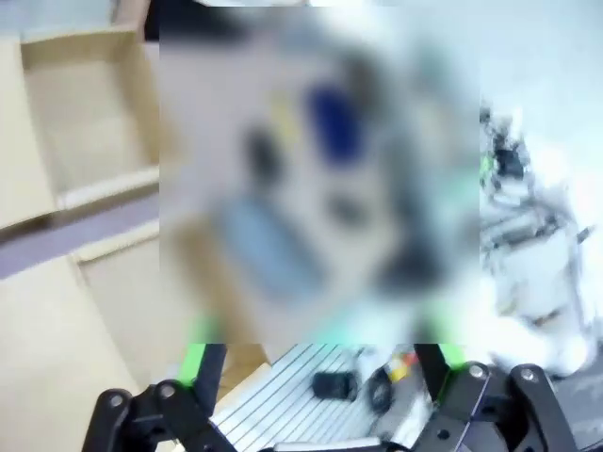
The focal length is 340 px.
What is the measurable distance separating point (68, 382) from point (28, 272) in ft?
0.385

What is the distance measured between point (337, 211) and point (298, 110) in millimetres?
34

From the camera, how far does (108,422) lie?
0.075m

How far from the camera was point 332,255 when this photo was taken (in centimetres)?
10.6

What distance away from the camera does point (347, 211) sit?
10.3 centimetres

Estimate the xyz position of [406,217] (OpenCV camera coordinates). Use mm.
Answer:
(35, -5, 102)

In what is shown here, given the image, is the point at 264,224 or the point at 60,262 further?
the point at 60,262

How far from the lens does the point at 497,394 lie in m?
0.080

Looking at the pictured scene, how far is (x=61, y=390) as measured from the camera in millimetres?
257

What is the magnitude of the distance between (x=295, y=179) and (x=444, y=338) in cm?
7.3

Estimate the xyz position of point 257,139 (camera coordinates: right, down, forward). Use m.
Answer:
(-0.011, -0.029, 0.104)

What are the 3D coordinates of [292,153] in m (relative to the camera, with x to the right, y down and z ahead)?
(0.000, -0.025, 0.103)

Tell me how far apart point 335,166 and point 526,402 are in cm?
9.2

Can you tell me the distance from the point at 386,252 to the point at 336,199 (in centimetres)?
2.3

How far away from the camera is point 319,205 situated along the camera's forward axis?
10.4 centimetres

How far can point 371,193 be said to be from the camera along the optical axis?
0.102m

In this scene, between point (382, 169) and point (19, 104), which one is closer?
point (382, 169)

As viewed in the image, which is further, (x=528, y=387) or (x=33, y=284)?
(x=33, y=284)

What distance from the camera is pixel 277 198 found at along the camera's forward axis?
10.5 cm

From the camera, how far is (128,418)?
0.080m
